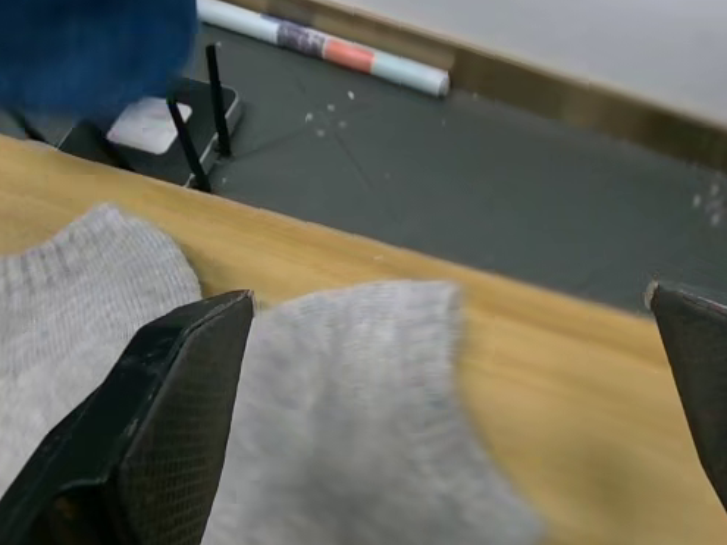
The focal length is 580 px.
- Can you estimate how far the grey socks at (357, 451) is from the spot at pixel (372, 94)? No need to be exact. Reply in plain English.
- The vector from the spot at pixel (372, 94) to the grey socks at (357, 451) has a length of 39 inches.
- between the grey socks at (357, 451) and the spot at pixel (110, 171) which is further from camera
Reply in plain English.
- Checking the grey socks at (357, 451) against the spot at pixel (110, 171), the farther from the camera turns out to be the spot at pixel (110, 171).
- Looking at this photo, is the spot at pixel (441, 91) farther from the camera than the spot at pixel (580, 450)?
- yes
- Compute the norm of the vector from the spot at pixel (370, 16) to the spot at pixel (580, 450). No need to be exact. Reply in plain English.
- As the crow flies, the spot at pixel (370, 16) to the spot at pixel (580, 450) is 39 inches.
- I'm trying to tell which is farther from the camera, the spot at pixel (59, 360) or the spot at pixel (372, 94). Reply in plain English.
- Between the spot at pixel (59, 360) and the spot at pixel (372, 94), the object deeper in the scene is the spot at pixel (372, 94).
